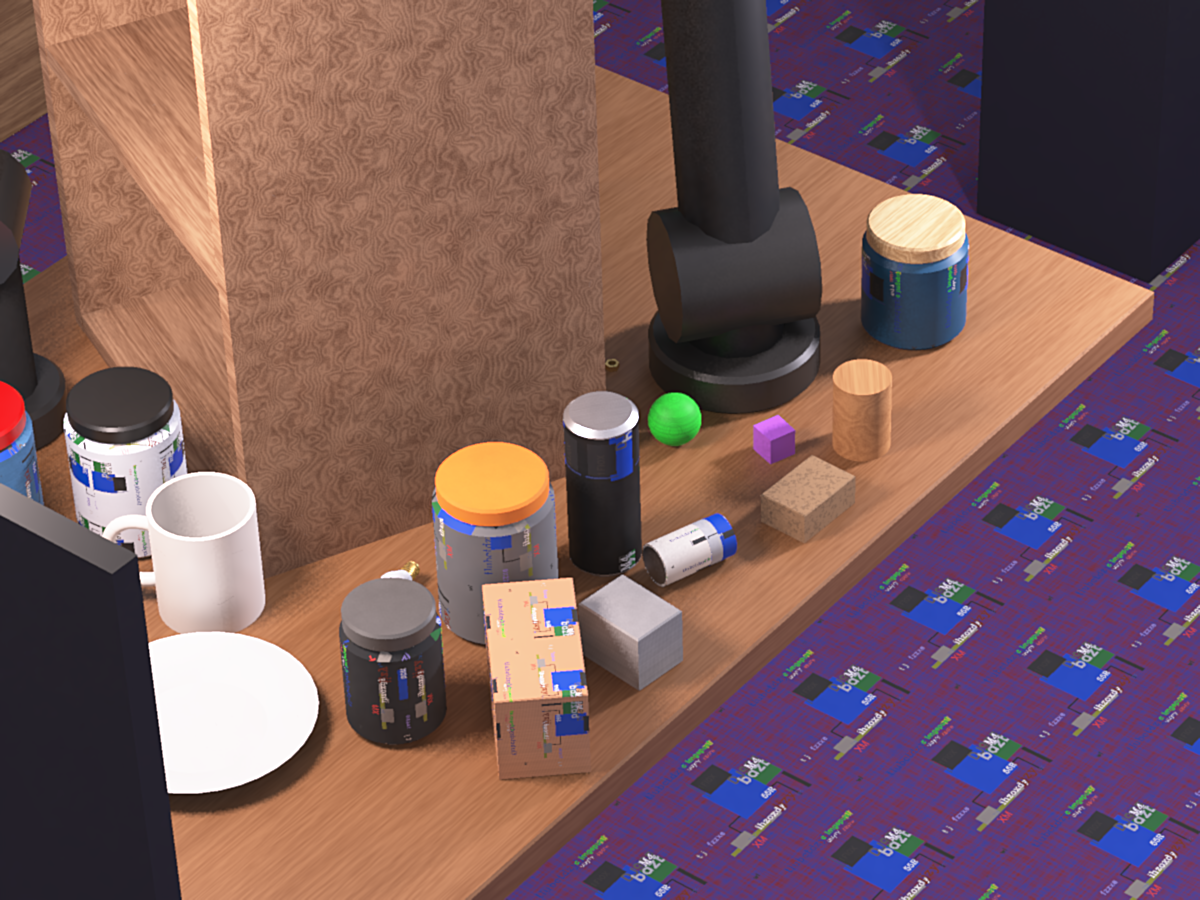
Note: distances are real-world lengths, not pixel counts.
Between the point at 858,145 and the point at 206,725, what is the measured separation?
7.435 feet

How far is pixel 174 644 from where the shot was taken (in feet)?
9.228

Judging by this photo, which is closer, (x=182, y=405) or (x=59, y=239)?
(x=182, y=405)

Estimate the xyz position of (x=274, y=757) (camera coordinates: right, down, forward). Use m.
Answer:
(-0.222, 0.209, 2.720)

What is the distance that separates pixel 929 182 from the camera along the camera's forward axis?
4.813 metres

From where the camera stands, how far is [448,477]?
2.780 meters

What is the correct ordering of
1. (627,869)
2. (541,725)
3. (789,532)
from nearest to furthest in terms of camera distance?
(541,725)
(789,532)
(627,869)

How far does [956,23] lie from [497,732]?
2.563m

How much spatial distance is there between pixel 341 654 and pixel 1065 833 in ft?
4.517

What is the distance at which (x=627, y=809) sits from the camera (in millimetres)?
3969

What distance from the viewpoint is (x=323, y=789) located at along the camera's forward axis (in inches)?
106.95

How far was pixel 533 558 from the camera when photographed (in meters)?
2.784

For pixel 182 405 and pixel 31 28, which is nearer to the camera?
pixel 182 405

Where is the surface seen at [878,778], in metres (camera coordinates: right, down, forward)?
(0.278, 0.328, 3.994)

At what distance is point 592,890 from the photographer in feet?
12.732

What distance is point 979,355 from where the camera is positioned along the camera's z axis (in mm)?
3080

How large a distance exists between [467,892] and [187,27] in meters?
0.737

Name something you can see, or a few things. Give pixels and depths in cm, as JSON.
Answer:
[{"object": "box", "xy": [807, 499], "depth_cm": 290.6}]
